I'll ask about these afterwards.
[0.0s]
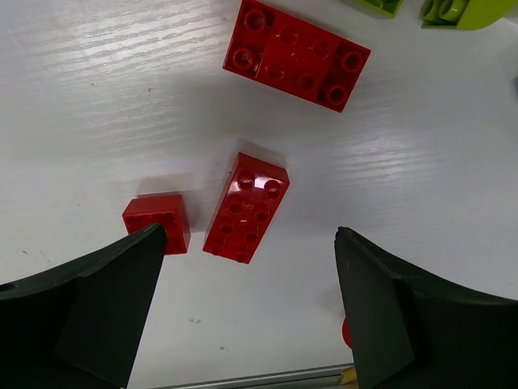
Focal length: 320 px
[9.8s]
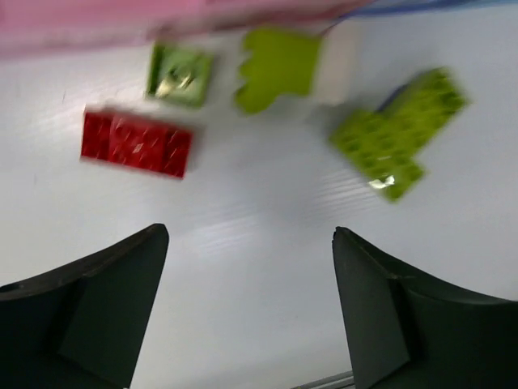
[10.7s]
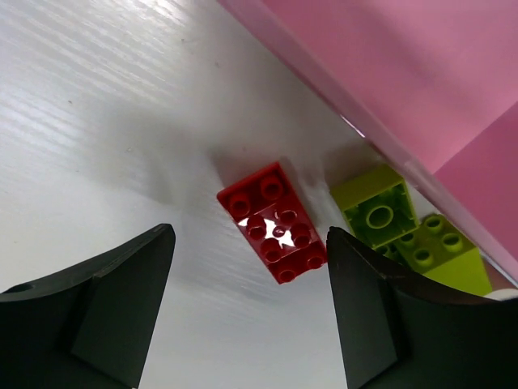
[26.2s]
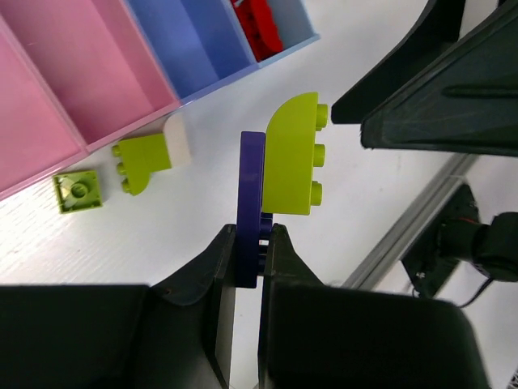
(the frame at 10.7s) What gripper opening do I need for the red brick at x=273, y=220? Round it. 3 centimetres
